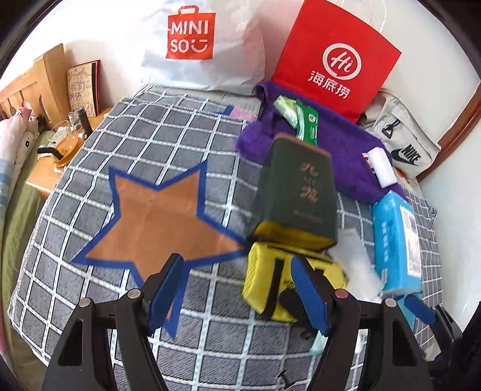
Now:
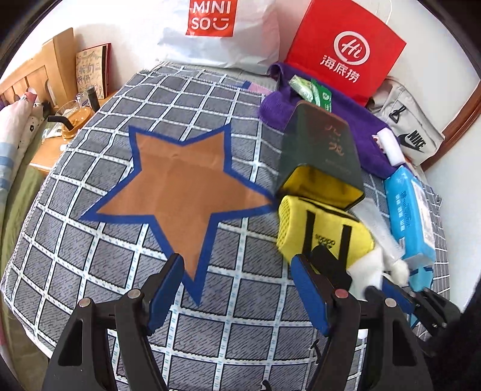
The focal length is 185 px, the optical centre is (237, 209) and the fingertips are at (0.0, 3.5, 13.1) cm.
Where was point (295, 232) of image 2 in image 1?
[260, 282]
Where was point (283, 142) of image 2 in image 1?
[261, 177]
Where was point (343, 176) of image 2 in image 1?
[313, 227]
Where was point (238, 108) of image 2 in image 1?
[216, 140]
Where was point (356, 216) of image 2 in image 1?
[331, 256]
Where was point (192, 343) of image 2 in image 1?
[170, 368]
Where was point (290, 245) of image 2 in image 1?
[255, 295]
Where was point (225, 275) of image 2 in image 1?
[196, 317]
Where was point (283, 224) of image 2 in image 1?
[250, 273]
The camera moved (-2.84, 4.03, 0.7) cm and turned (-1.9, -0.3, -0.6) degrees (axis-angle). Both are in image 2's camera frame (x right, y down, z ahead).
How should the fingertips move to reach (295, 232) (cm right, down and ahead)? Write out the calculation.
Same point in image 1: (260, 282)
Lens distortion: too large to triangulate
Estimated depth ≈ 15.0 cm
Right of the camera ≈ 4.8 cm
Down from the camera ≈ 2.0 cm
Offset = (right, down, depth) − fingertips = (4.8, 2.0, 15.0) − (0.0, 3.5, 13.1) = (4.8, -1.5, 1.9) cm
If I closed now, would that point be between the fingertips? no
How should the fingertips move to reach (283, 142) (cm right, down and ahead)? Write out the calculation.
Same point in image 1: (261, 177)
Lens distortion: too large to triangulate
Estimated depth ≈ 22.1 cm
Right of the camera ≈ 5.9 cm
Down from the camera ≈ -8.6 cm
Offset = (right, down, depth) − fingertips = (5.9, -8.6, 22.1) − (0.0, 3.5, 13.1) = (5.9, -12.1, 9.0) cm
If I closed now, would that point be between the fingertips? no
